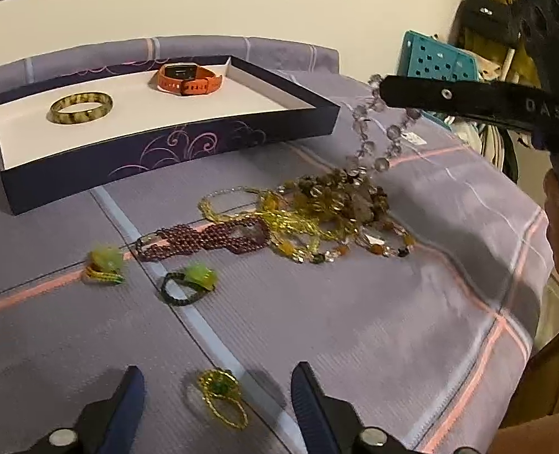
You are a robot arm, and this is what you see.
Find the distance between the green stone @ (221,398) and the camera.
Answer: 11.5 cm
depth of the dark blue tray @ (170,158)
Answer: 22.6 cm
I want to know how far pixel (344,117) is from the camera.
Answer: 39.9 cm
